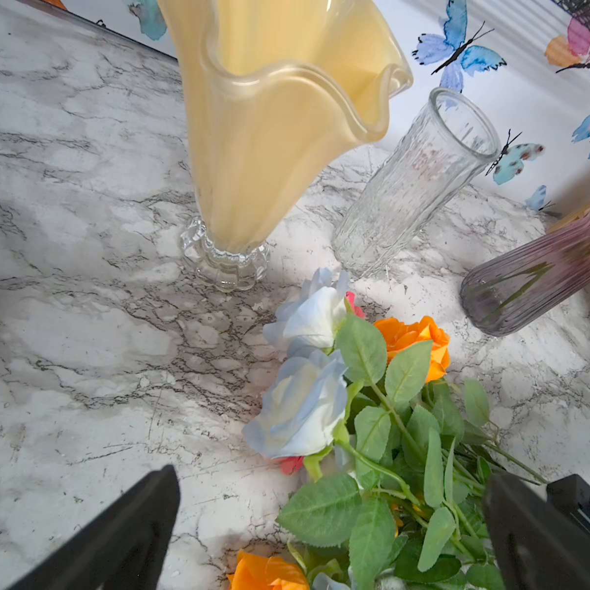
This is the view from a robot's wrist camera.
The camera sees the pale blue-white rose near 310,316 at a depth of 10.1 inches.
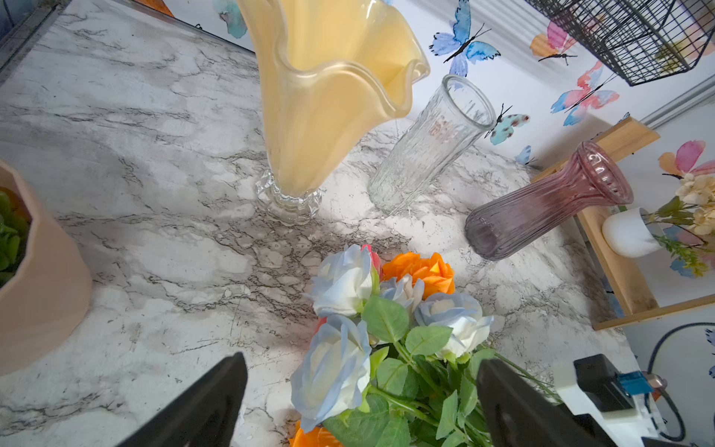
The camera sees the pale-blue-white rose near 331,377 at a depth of 6.9 inches.
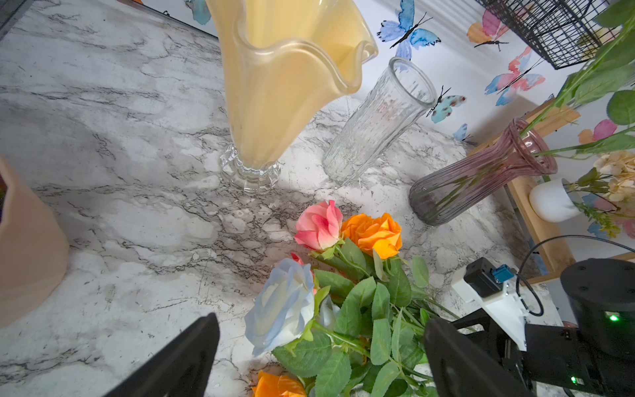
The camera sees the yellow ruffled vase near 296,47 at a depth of 5.6 inches.
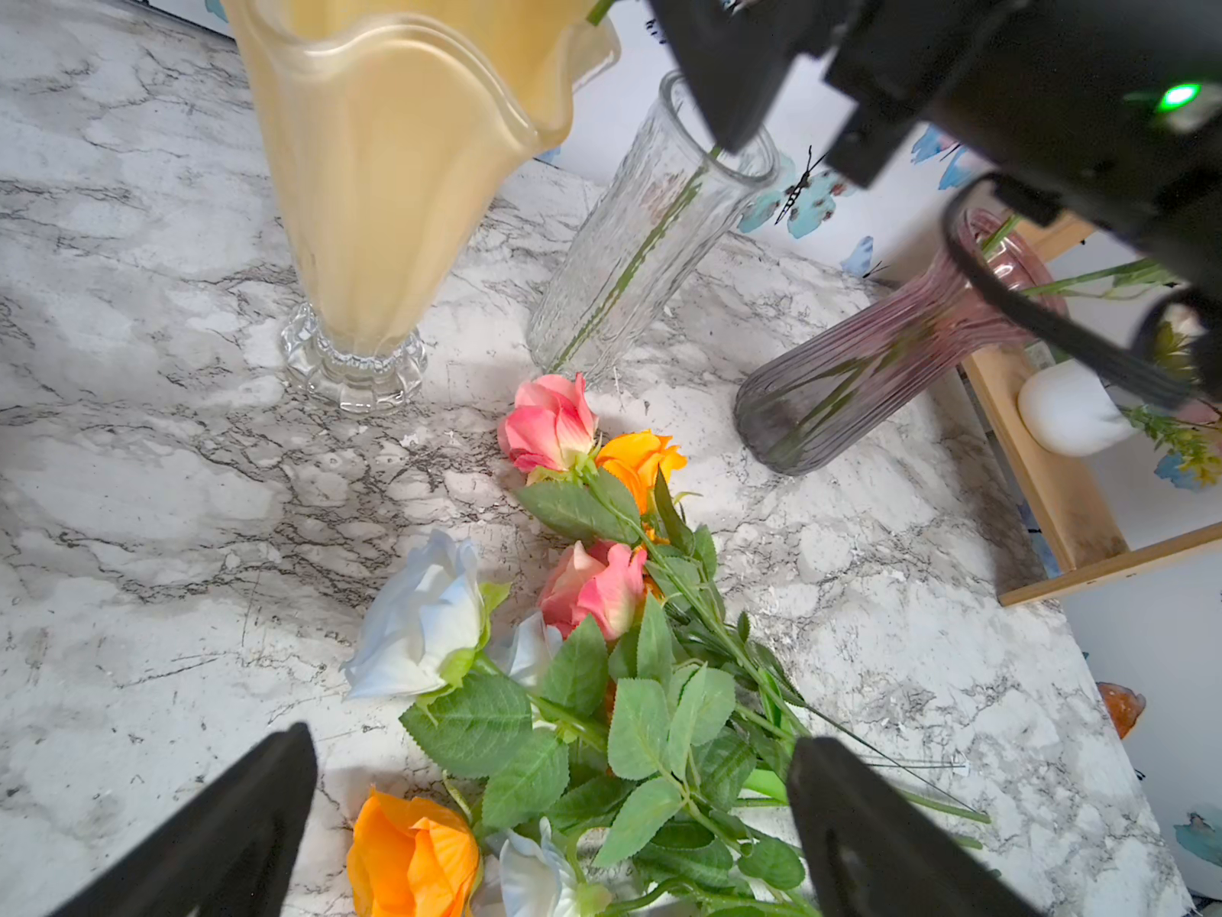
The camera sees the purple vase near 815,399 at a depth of 16.1 inches.
